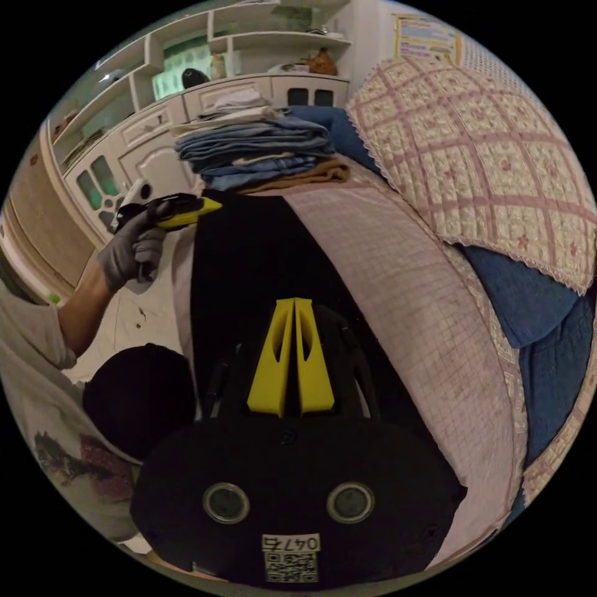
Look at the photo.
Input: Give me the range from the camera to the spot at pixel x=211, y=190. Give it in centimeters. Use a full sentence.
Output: Looking through the camera, the spot at pixel x=211, y=190 is about 39.4 centimetres away.
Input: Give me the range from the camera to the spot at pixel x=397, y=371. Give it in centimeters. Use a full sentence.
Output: Looking through the camera, the spot at pixel x=397, y=371 is about 21.4 centimetres away.
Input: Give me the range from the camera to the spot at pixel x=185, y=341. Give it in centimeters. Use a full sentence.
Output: Looking through the camera, the spot at pixel x=185, y=341 is about 23.3 centimetres away.
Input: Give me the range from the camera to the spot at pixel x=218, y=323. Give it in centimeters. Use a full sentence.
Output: Looking through the camera, the spot at pixel x=218, y=323 is about 22.9 centimetres away.
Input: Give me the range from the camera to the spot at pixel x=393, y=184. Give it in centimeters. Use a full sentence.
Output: Looking through the camera, the spot at pixel x=393, y=184 is about 41.3 centimetres away.
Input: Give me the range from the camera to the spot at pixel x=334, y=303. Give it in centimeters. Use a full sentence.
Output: Looking through the camera, the spot at pixel x=334, y=303 is about 24.7 centimetres away.
